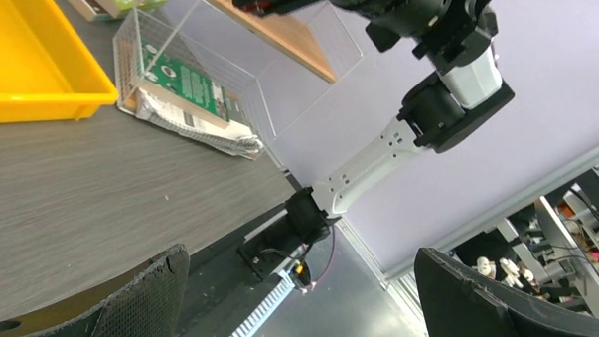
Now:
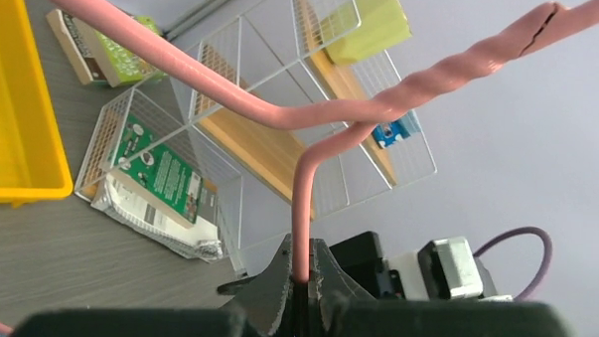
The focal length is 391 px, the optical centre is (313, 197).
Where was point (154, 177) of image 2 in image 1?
[181, 86]
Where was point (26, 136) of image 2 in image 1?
[62, 64]
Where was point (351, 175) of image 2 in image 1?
[356, 42]
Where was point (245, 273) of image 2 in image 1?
[287, 170]
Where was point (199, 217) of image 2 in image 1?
[230, 120]
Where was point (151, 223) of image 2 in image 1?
[192, 126]
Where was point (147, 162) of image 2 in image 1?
[170, 74]
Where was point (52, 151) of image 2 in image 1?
[89, 67]
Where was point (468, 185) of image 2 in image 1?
hidden
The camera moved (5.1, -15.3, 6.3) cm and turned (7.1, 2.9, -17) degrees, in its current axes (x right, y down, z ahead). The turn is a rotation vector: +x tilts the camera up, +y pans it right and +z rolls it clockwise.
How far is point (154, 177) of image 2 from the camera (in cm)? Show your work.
Same point in image 1: (181, 86)
Lens distortion: small
Without the rotation = (181, 86) rotated by (-7.1, -2.9, 17) degrees = (194, 99)
Parallax in y = 99 - 177 = -78 px
Pixels from centre = 99 - 197 = -98 px
Depth = (focal length × move down - pixels from centre × move ahead) / parallax = (391 × (-15.3) - (-98) × 6.3) / (-78) = (-5982.3 - (-617.4)) / (-78) = -5364.9 / (-78) = 68.8 cm
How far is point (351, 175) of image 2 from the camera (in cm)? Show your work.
Same point in image 1: (356, 42)
Lens distortion: small
Without the rotation = (356, 42) rotated by (-7.1, -2.9, 17) degrees = (370, 111)
Parallax in y = 111 - 175 = -64 px
Pixels from centre = 111 - 197 = -86 px
Depth = (focal length × move down - pixels from centre × move ahead) / parallax = (391 × (-15.3) - (-86) × 6.3) / (-64) = (-5982.3 - (-541.8)) / (-64) = -5440.5 / (-64) = 85.0 cm
